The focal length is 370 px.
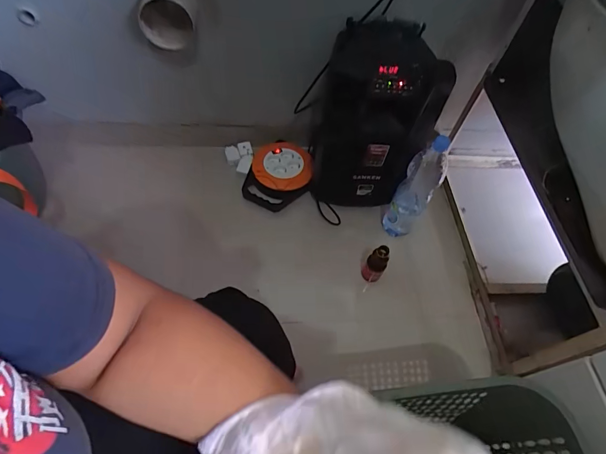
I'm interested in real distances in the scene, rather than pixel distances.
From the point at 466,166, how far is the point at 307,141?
66.9 centimetres

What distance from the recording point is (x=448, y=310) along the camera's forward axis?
3.222 feet

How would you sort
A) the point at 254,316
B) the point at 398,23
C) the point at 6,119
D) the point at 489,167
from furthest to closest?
the point at 489,167 > the point at 398,23 > the point at 6,119 > the point at 254,316

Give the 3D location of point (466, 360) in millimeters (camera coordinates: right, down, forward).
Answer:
(418, 340, 933)

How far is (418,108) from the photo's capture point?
98.0 centimetres

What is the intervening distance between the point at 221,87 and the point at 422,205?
68.7 centimetres

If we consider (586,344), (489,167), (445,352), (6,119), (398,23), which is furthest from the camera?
(489,167)

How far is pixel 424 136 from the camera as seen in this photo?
1062 millimetres

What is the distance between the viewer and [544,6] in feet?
3.357

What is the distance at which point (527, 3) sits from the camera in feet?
3.577

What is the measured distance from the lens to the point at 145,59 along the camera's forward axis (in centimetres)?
88.5

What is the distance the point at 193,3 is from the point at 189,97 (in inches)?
14.66

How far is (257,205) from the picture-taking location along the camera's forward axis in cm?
115.4

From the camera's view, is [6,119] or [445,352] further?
[445,352]

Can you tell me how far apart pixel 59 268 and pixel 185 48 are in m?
0.751

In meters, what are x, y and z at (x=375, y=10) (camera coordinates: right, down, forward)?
(0.235, -0.705, 1.189)

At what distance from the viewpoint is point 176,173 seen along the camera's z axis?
1183mm

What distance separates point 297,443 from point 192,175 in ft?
3.366

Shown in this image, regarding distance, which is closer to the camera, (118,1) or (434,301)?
(118,1)

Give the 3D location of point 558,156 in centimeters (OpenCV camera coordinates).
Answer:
(56.8, -15.7, 81.4)

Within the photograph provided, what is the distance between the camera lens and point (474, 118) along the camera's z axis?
1.452 metres

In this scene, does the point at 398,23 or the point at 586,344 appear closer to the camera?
the point at 586,344

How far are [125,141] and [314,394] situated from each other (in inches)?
43.00
